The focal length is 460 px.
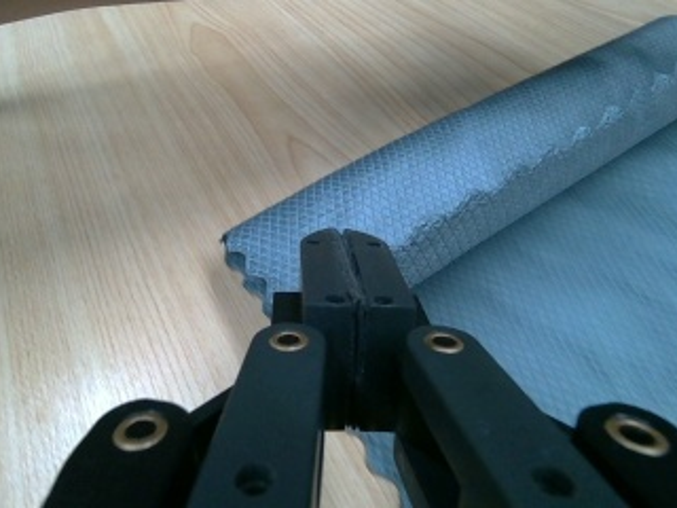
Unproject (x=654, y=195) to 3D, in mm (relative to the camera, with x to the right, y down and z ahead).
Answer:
(121, -22, 187)

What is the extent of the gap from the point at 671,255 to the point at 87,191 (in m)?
0.223

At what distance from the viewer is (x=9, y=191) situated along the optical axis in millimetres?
185

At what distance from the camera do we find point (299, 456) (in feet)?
0.166

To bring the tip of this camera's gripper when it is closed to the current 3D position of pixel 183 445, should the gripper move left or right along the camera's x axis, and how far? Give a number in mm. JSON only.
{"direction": "left", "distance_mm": 19}

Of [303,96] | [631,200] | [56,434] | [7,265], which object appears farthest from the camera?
[303,96]

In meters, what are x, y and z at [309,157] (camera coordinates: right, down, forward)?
(-0.013, -0.041, 0.198)

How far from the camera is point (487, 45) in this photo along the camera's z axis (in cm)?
25.5

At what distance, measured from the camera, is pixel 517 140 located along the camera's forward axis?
16.3 centimetres

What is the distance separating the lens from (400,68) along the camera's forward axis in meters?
0.241

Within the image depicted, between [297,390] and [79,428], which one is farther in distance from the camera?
[79,428]

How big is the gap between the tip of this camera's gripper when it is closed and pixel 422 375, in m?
0.048

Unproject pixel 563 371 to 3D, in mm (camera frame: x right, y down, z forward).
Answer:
(61, 32, 130)

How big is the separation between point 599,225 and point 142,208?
17.5 cm

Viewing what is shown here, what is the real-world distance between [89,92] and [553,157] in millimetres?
220

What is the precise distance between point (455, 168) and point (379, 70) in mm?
108

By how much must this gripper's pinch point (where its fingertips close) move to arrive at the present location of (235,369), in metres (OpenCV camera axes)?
(-0.031, 0.027, 0.026)

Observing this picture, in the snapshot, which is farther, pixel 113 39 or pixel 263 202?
pixel 113 39

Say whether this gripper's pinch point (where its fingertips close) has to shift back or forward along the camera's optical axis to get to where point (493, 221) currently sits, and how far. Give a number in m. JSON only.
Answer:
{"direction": "forward", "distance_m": 0.046}

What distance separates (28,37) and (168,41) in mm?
90

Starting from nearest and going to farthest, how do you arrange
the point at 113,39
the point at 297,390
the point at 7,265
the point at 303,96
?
the point at 297,390
the point at 7,265
the point at 303,96
the point at 113,39

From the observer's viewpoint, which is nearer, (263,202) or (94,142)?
(263,202)

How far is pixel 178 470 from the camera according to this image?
0.053m

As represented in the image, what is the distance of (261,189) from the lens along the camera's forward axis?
18.6cm

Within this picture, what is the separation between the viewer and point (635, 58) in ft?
0.616

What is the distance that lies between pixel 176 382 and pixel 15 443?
0.156 feet

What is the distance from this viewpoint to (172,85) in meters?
0.233
